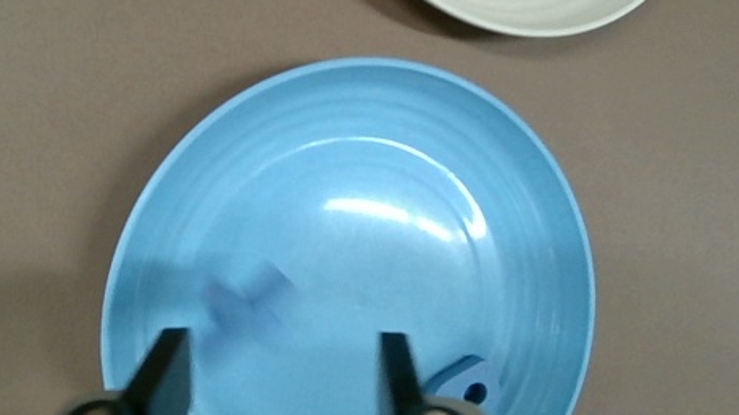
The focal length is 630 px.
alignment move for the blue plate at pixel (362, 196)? 2.6cm to the right and 3.3cm up
